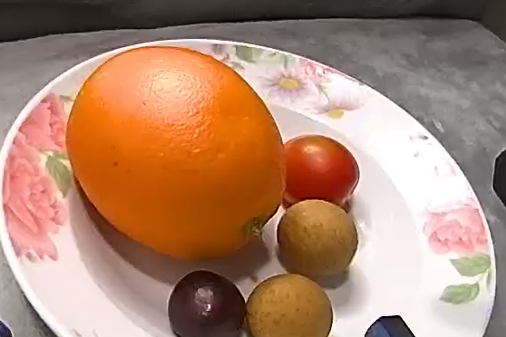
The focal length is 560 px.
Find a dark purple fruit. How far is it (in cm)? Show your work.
Position in the image: (207, 307)
Opposite edges: (168, 308), (245, 308)
Apparent size = 245 - 168 = 77 px
Real size ≈ 2.3 cm
Depth = focal length * real size / apparent size = 560 * 2.3 / 77 = 16.7 cm
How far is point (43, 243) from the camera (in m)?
0.16
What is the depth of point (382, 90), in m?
0.31
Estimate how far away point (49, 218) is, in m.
0.17
